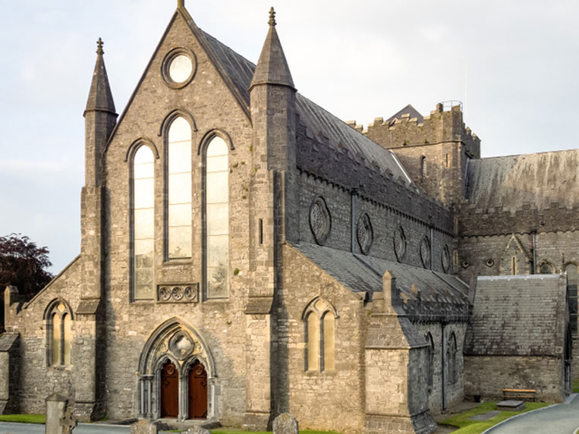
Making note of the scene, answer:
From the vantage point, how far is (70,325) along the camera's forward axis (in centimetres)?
2795

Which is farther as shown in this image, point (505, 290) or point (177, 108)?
point (505, 290)

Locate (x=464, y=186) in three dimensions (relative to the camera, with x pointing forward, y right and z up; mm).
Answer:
(47842, 12264, 2146)

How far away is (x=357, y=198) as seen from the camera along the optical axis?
30.3 meters

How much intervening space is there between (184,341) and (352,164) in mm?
10449

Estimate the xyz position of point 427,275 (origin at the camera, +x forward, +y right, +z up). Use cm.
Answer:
(3723, 755, -317)

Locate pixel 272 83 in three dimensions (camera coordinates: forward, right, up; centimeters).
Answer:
(2489, -60, 478)

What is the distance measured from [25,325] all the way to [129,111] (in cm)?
981

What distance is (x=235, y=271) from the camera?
25.0m

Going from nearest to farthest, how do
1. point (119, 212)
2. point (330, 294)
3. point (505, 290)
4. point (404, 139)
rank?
point (330, 294)
point (119, 212)
point (505, 290)
point (404, 139)

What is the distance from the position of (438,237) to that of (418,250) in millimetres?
4086

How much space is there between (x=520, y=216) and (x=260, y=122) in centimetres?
2503

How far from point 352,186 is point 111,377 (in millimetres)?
12595

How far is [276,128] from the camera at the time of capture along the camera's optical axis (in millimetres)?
24824

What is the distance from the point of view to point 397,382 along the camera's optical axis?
71.1 feet

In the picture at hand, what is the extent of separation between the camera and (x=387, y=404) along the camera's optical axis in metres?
21.8

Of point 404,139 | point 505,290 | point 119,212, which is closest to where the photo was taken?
point 119,212

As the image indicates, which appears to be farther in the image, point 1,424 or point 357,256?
point 357,256

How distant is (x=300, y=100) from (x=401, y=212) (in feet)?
25.3

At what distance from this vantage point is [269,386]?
23254mm

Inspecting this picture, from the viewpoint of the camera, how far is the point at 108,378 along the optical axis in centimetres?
2645

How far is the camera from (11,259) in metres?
54.3
